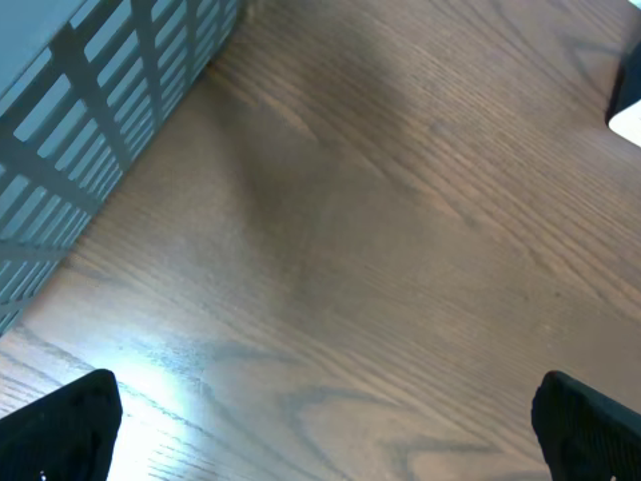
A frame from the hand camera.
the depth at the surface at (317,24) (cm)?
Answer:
40.3 centimeters
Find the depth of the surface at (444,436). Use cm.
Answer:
39.4 centimeters
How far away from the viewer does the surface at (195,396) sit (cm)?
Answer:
34.8 centimeters
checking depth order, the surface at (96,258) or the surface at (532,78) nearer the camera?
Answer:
the surface at (96,258)
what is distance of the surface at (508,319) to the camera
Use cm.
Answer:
42.0 centimeters
